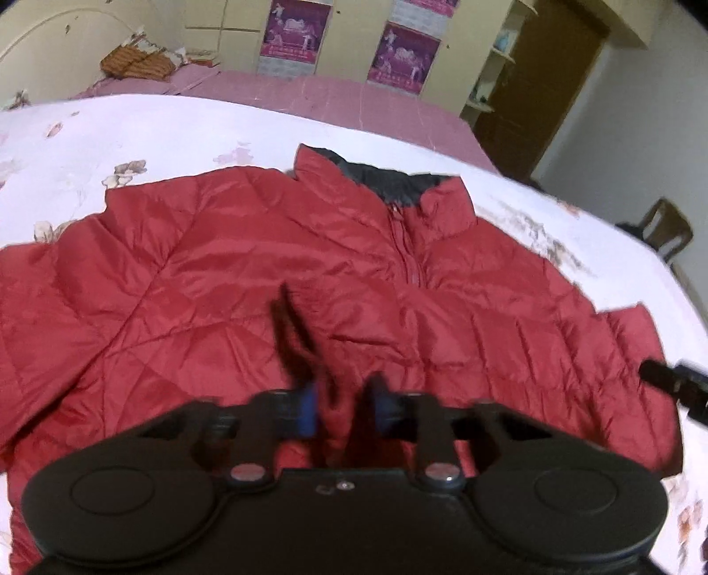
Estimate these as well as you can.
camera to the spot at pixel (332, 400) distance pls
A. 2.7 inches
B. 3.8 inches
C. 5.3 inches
C

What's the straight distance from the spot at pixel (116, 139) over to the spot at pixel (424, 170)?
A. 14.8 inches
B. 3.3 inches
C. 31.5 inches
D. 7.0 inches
A

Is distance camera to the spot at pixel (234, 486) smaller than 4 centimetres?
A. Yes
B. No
B

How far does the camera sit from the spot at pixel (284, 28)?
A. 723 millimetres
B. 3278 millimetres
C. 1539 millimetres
C

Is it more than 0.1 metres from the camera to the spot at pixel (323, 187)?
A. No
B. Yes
B

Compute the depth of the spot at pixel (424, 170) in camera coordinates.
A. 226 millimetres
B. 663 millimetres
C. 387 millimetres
C

